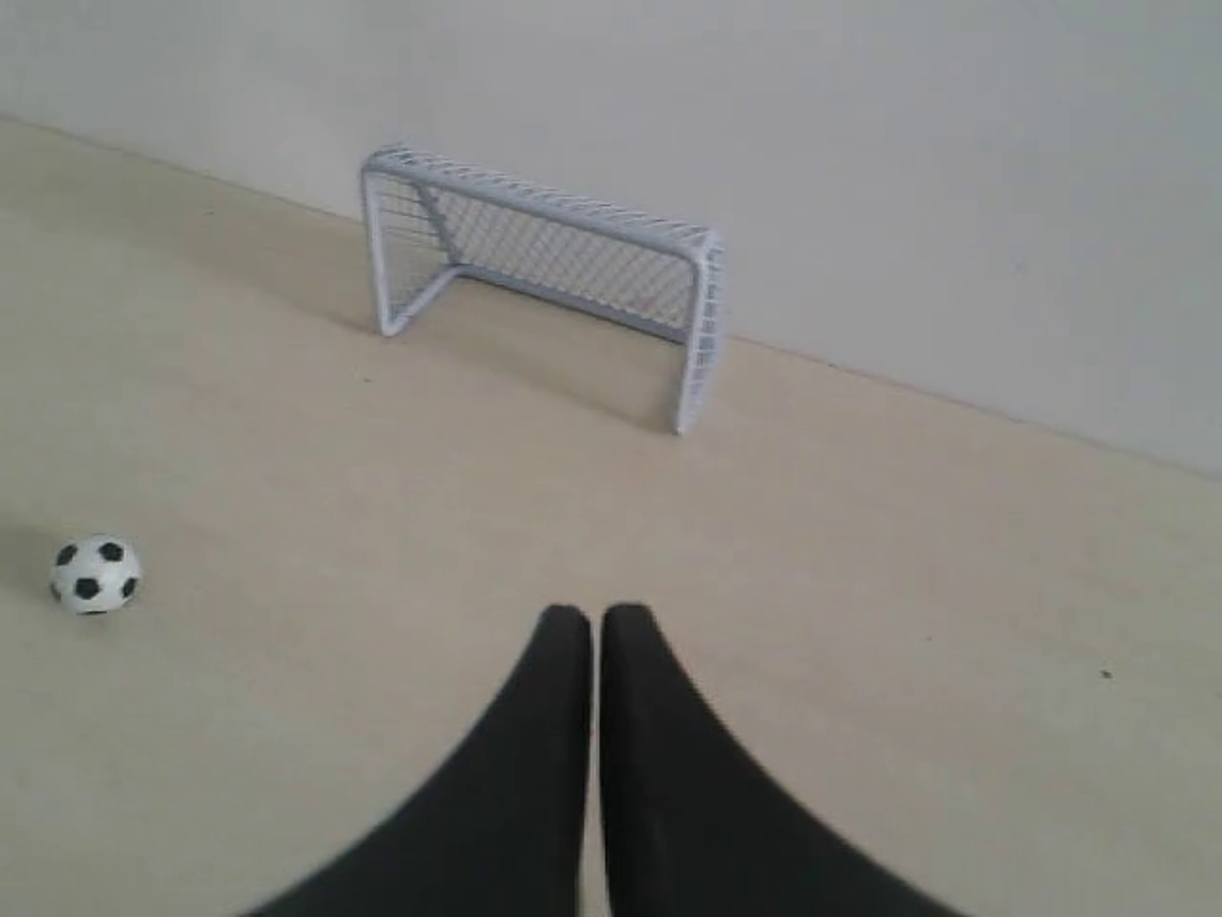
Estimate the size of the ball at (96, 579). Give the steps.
Real size: about 3.4 cm
Edge pixels: (96, 535), (96, 614)
Apparent size = 614 - 535 = 79 px
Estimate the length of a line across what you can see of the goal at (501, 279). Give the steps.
Real size: about 21.0 cm
Edge pixels: (369, 244), (719, 338)
Apparent size = sqrt((719 - 369)^2 + (338 - 244)^2) = 362 px
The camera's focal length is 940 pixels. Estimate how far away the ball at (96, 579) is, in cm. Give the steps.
Depth = focal length * real size / apparent size = 940 * 3.4 / 79 = 40.5 cm
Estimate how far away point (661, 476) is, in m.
0.52
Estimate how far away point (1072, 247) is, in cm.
49.7
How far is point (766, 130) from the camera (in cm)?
52.1
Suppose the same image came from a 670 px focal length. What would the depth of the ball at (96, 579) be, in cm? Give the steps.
Depth = focal length * real size / apparent size = 670 * 3.4 / 79 = 28.8 cm
